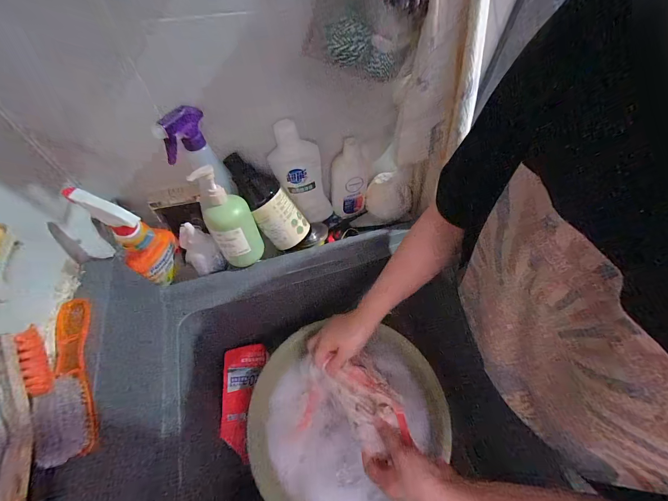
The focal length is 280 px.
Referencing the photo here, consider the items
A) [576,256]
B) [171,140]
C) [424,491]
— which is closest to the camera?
[576,256]

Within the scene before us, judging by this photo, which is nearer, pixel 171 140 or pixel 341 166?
pixel 171 140

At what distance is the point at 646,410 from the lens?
0.616 ft

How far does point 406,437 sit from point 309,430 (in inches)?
8.10

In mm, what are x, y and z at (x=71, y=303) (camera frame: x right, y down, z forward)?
(-350, 71, 373)

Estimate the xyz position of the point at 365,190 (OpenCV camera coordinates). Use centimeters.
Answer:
(7.0, -13.2, 61.7)

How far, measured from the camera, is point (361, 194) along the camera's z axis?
24.00 inches

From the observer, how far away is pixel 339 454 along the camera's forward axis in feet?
1.64

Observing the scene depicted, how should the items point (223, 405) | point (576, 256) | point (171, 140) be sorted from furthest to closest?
point (223, 405)
point (171, 140)
point (576, 256)

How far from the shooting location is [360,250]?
578mm

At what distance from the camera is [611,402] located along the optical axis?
21.0 cm

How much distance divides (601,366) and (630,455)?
72 mm

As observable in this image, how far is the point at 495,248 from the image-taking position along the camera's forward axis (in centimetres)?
28.3

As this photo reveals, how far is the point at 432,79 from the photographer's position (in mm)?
394

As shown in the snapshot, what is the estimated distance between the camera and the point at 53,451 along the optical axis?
0.880ft

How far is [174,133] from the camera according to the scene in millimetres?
393

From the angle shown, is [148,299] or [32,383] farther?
[148,299]

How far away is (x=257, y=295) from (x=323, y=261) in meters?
0.15

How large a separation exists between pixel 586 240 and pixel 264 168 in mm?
472

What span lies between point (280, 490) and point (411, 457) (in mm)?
238

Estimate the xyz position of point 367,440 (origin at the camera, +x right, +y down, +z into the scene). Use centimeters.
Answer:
(5.0, 28.7, 42.4)

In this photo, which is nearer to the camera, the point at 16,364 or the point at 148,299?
the point at 16,364

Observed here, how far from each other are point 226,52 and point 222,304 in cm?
42.4
